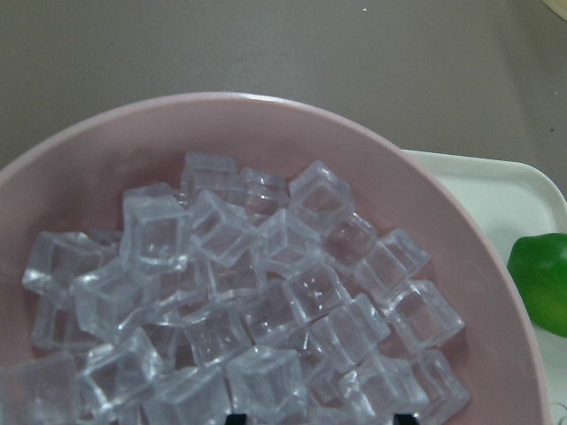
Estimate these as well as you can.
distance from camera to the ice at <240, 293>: 178 mm
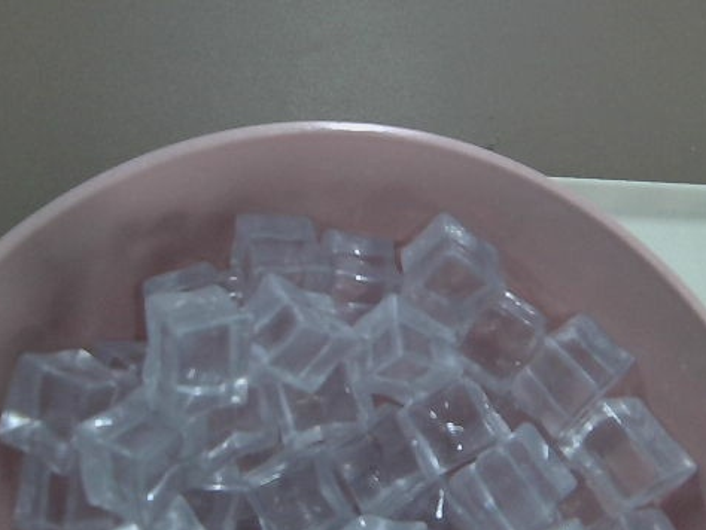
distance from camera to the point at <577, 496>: 197 mm
